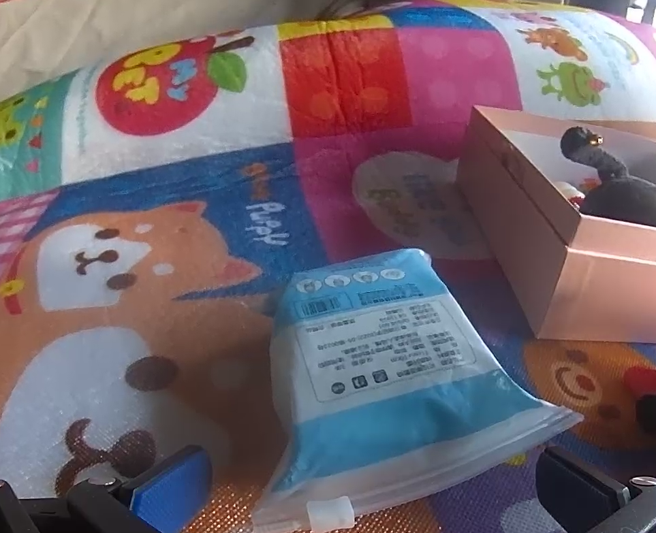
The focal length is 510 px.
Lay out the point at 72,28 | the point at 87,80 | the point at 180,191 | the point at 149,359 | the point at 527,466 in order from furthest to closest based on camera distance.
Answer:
the point at 72,28
the point at 87,80
the point at 180,191
the point at 149,359
the point at 527,466

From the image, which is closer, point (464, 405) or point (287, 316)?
point (464, 405)

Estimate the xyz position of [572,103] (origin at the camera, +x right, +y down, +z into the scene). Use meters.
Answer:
(0.217, -0.154, 0.409)

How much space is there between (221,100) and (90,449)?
0.311 metres

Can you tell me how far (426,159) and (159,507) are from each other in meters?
0.356

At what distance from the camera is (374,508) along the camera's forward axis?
0.129 m

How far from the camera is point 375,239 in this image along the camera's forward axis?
31.3 centimetres

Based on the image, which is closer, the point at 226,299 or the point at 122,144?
the point at 226,299

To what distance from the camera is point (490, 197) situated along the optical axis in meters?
0.310

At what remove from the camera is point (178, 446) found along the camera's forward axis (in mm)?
166

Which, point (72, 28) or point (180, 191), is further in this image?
point (72, 28)

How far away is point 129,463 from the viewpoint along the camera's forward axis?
157 mm

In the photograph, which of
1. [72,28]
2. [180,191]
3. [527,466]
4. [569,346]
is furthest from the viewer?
[72,28]

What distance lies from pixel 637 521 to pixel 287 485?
0.089 metres

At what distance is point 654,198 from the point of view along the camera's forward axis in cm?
23.3

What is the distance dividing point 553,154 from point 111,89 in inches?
14.78

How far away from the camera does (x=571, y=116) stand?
40.9 centimetres

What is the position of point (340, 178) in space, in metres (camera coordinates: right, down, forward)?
(0.009, -0.068, 0.388)

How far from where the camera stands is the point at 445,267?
0.946 feet

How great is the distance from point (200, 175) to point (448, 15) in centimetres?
27.3

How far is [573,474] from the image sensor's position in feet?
0.315

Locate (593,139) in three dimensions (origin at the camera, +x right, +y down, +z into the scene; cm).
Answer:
(14.3, -7.4, 24.8)

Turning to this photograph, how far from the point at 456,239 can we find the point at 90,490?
27.3cm
